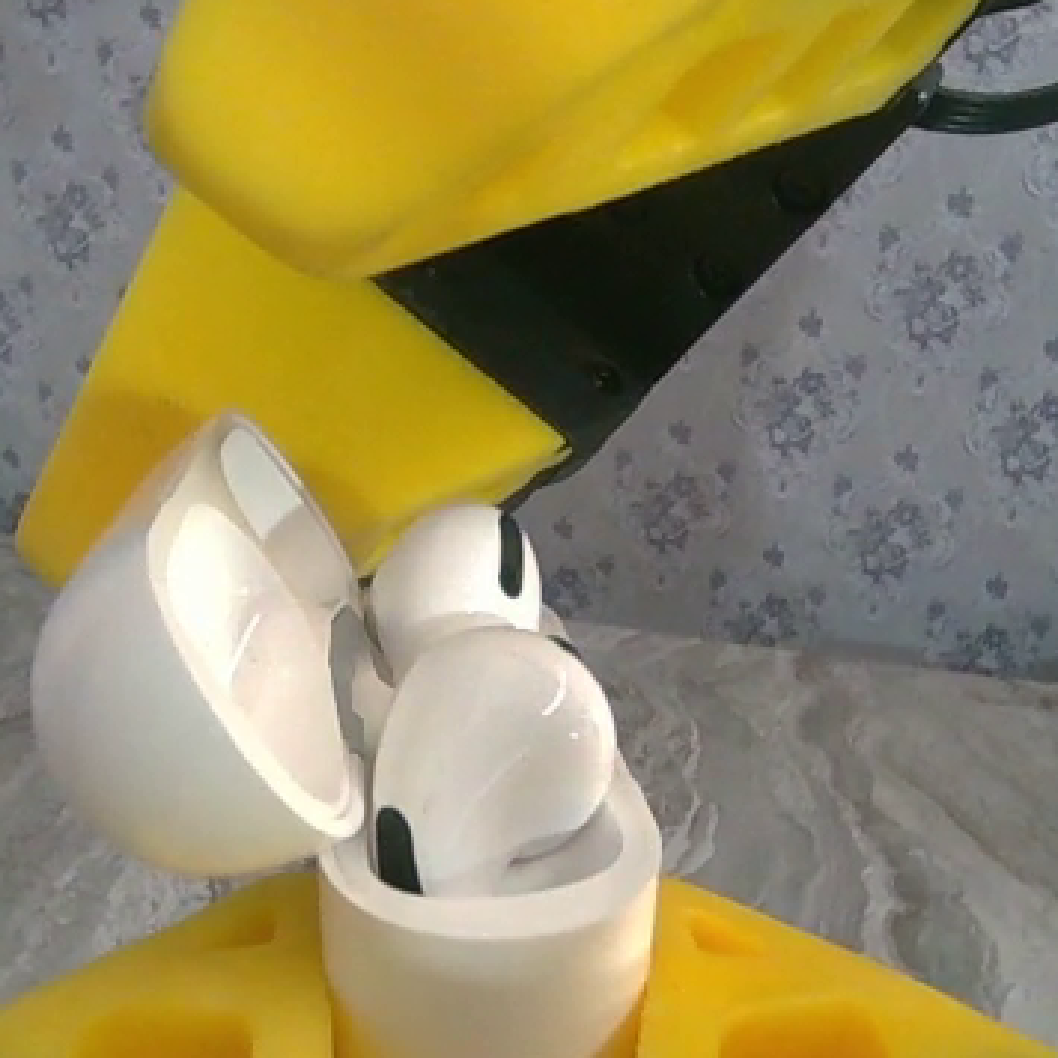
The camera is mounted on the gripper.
**Does moving the case lid at (x=195, y=666) to the image centre require increasing its x-coordinate?
(A) no (B) yes**
(B) yes

**Would the case lid at (x=195, y=666) appear on the right or left if this photo were shown unmirrored?
(A) right (B) left**
(B) left

